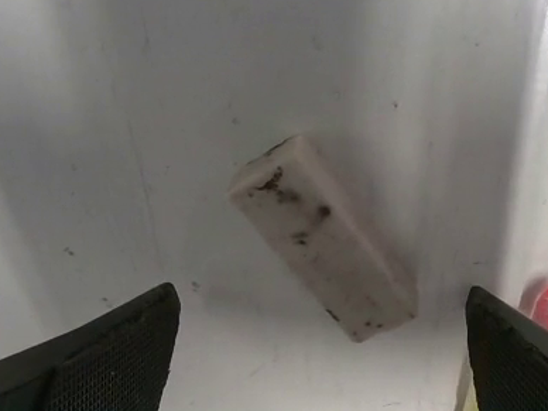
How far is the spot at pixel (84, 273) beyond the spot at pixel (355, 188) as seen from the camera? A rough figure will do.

3cm.

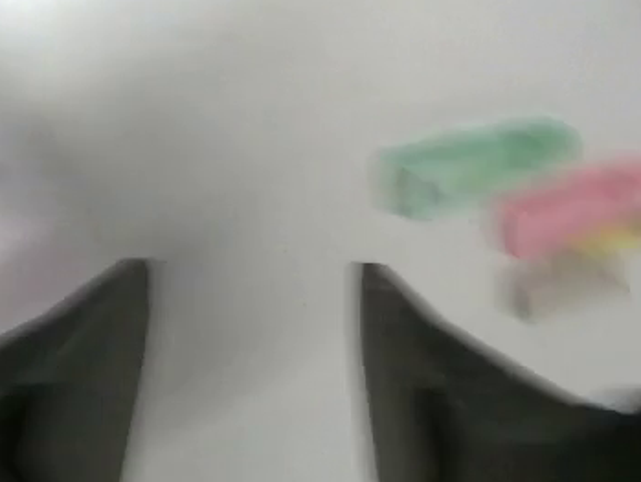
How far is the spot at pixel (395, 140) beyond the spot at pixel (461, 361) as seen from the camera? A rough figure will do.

21cm.

